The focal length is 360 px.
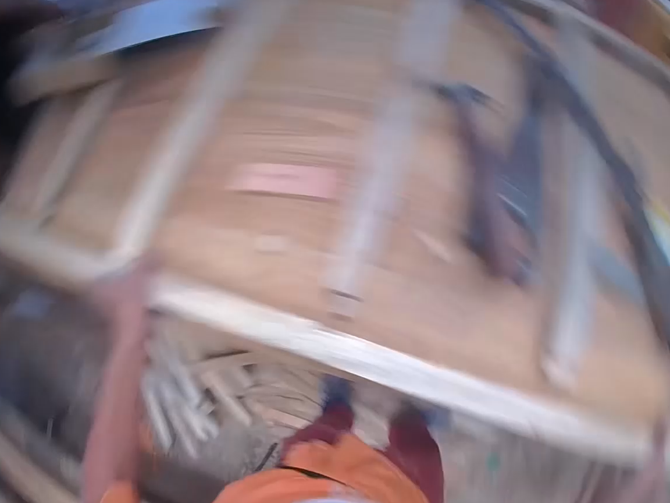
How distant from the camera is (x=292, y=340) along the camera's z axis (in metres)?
0.392

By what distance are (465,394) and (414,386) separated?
0.059 metres

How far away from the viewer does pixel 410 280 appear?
1.399 feet

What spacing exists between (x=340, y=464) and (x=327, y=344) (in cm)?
20.1

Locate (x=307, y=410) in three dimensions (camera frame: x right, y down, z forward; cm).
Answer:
(-11.1, 65.8, 137.8)

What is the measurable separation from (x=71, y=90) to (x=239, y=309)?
0.615 m

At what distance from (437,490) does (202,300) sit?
61.8 cm

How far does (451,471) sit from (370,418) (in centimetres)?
44.0

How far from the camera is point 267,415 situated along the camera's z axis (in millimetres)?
1397

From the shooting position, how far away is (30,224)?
50.5 cm

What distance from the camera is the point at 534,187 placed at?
450mm

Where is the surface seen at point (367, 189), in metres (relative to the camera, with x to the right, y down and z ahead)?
(0.041, -0.078, 0.444)

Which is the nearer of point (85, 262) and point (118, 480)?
point (118, 480)

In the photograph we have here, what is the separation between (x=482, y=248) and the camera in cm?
42.9

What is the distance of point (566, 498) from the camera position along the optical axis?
114.6 cm

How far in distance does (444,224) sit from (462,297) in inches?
3.70

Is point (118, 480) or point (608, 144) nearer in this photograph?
point (118, 480)

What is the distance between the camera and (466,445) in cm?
124.5

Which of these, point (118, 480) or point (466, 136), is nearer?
point (118, 480)

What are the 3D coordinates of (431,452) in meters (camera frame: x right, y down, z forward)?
(0.268, 0.526, 0.821)

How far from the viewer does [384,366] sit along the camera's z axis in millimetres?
374
